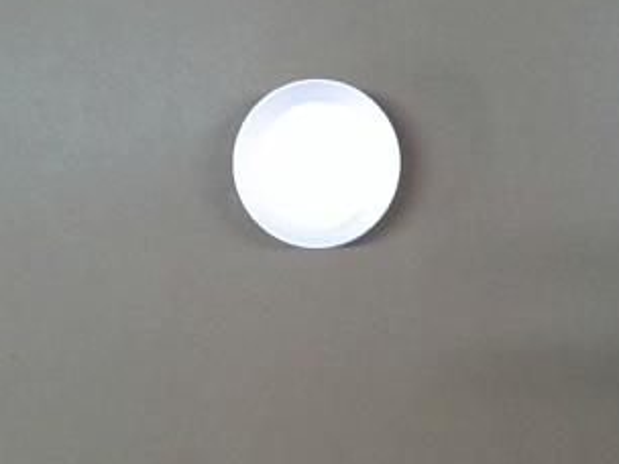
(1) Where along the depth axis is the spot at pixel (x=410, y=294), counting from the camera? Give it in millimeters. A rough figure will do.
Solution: 611
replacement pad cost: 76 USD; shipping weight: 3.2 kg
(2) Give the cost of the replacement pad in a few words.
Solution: 76 USD
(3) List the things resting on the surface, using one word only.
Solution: dish
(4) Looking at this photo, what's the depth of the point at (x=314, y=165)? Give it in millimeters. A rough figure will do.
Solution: 601
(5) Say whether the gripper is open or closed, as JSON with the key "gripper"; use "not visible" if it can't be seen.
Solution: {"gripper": "not visible"}
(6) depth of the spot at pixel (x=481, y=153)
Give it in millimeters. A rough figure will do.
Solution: 599
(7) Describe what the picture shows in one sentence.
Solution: A round white dish-like object with a raised rim sits on a plain grey-brown surface.
